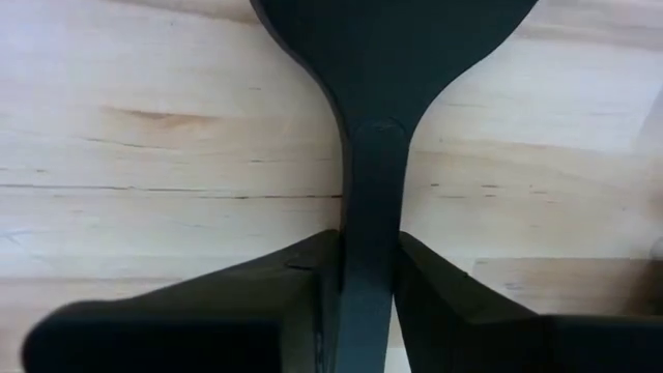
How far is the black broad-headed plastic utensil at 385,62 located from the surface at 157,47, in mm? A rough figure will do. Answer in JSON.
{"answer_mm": 53}
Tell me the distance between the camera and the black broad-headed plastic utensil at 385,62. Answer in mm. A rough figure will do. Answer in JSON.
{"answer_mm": 80}
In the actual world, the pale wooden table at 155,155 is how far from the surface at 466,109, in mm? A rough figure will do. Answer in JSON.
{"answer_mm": 86}
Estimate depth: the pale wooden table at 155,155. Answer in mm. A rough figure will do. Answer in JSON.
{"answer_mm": 87}
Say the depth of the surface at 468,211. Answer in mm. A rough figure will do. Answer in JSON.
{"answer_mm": 110}
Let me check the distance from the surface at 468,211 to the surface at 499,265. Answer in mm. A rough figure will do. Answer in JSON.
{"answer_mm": 29}
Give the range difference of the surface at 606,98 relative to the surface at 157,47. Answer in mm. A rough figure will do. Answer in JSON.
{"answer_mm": 23}
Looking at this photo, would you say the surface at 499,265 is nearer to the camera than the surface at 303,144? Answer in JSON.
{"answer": false}
